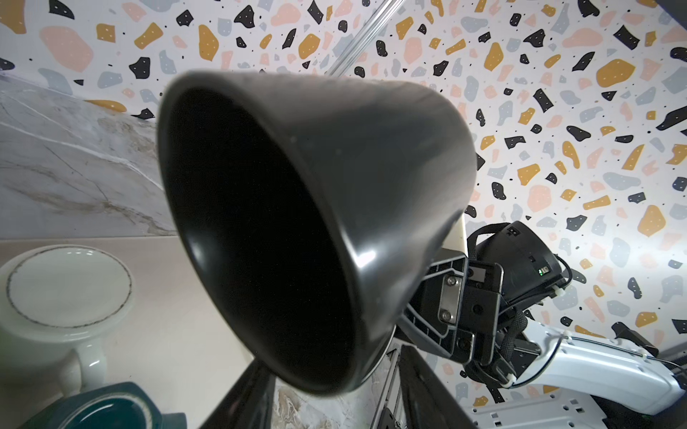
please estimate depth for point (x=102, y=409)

Roughly 145 mm from the viewpoint.

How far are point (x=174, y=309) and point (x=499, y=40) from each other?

approx 880 mm

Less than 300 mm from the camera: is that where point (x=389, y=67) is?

no

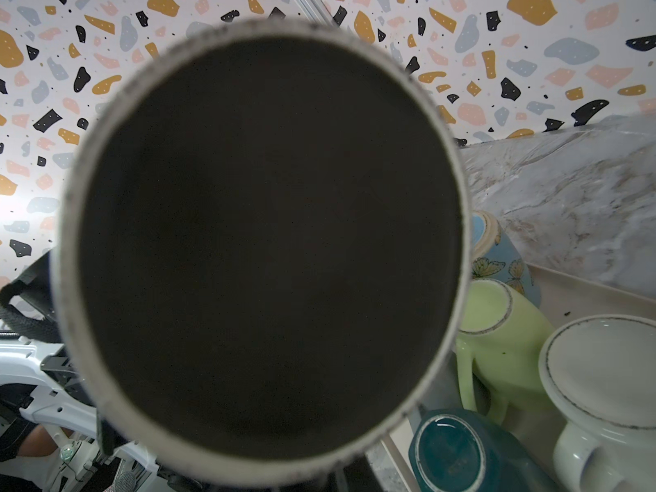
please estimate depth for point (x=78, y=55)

Roughly 524 mm from the viewpoint.

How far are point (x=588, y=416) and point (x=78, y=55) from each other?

approx 900 mm

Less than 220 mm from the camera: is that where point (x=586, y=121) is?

no

